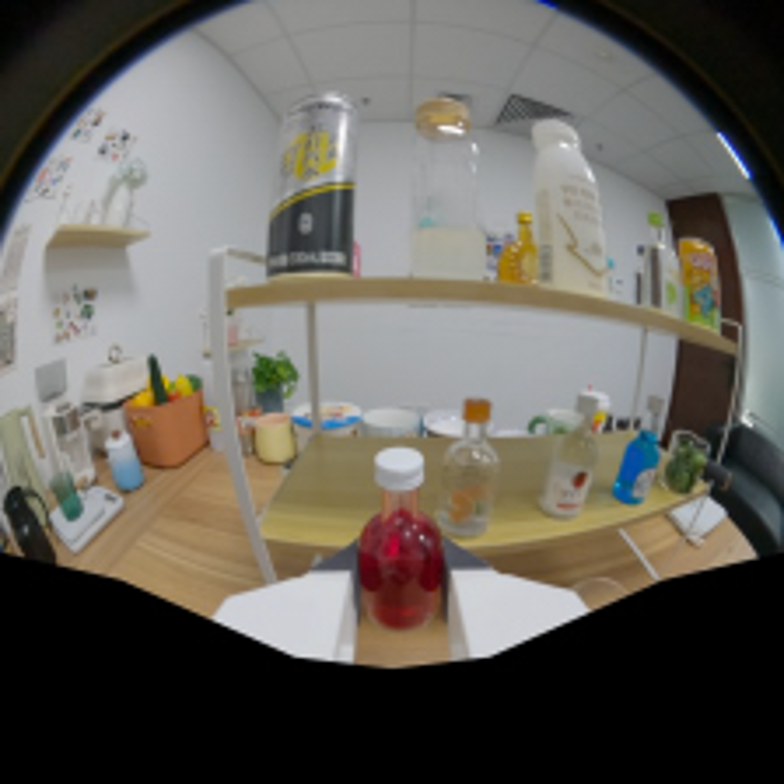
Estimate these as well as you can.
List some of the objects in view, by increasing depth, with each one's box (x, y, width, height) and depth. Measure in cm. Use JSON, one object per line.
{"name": "black silver can", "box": [266, 91, 91, 189], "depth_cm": 13.9}
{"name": "white plastic bottle", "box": [532, 119, 77, 179], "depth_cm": 14.2}
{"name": "clear glass bottle", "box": [413, 98, 73, 182], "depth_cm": 15.6}
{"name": "clear glass bottle", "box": [438, 399, 62, 140], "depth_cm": 18.2}
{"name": "clear glass bottle", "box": [539, 402, 67, 116], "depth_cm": 19.1}
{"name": "blue bottle", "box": [612, 430, 46, 74], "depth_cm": 19.5}
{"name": "yellow glass bottle", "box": [497, 214, 42, 70], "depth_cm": 25.9}
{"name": "orange basket", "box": [122, 392, 84, 77], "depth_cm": 50.8}
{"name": "green potted plant", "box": [252, 350, 49, 63], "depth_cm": 131.7}

